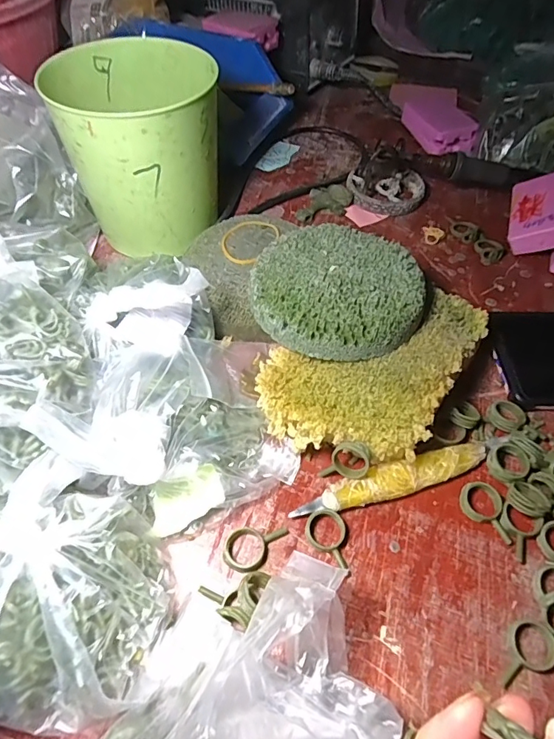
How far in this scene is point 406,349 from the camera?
26.9 cm

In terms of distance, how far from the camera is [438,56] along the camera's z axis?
0.60 metres

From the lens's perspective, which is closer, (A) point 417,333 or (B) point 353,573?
(B) point 353,573

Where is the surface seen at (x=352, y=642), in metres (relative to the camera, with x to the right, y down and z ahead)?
(0.035, 0.127, 0.221)

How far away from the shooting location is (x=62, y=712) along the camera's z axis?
0.638 ft

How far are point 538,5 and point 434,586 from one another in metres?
0.71

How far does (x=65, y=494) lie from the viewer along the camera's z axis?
0.734 ft

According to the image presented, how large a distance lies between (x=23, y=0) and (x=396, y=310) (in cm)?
46.8

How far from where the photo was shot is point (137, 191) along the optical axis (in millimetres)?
314

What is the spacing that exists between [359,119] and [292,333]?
1.208ft

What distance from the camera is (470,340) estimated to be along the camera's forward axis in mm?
281

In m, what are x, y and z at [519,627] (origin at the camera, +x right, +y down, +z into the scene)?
(0.113, 0.120, 0.219)

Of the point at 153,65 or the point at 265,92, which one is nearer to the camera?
the point at 153,65

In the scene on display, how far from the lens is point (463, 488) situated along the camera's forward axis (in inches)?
10.15

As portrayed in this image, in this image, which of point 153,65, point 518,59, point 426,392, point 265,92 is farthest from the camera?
point 518,59

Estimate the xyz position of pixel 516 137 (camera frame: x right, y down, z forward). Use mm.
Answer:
(220, -213, 421)

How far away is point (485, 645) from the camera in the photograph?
0.724 feet

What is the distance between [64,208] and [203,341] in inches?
6.31

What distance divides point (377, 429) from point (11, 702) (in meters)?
0.20

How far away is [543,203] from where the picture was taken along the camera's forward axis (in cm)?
37.3

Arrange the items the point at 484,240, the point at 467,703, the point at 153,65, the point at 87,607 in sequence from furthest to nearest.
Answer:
1. the point at 484,240
2. the point at 153,65
3. the point at 87,607
4. the point at 467,703

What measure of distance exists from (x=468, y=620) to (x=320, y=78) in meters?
0.53

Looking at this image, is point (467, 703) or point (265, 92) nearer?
point (467, 703)
